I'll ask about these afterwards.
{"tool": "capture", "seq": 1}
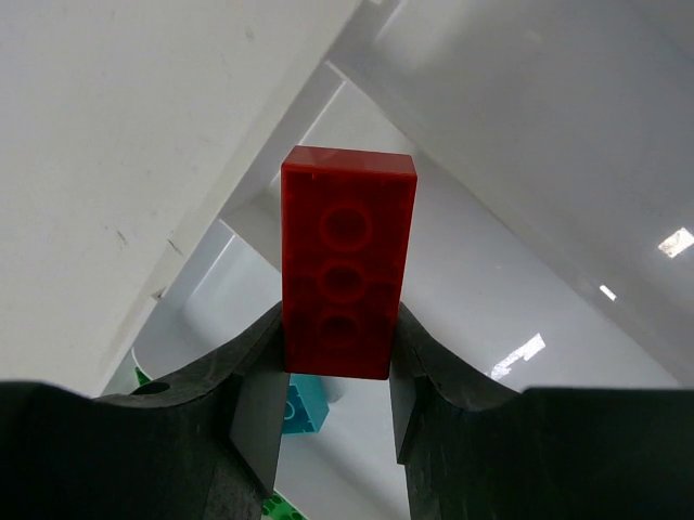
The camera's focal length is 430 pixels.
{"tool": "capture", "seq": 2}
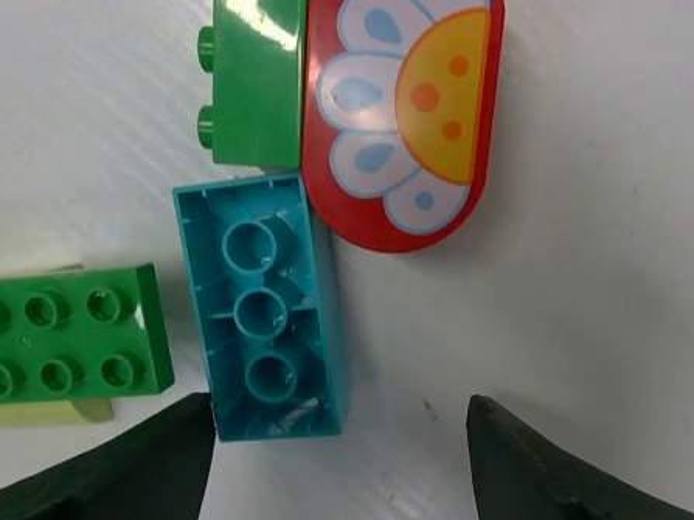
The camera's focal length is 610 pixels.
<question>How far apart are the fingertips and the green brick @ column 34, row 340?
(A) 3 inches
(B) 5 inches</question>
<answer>(A)</answer>
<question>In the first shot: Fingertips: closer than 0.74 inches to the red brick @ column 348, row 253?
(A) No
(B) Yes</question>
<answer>(A)</answer>
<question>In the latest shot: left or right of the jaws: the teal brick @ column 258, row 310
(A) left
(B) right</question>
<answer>(A)</answer>
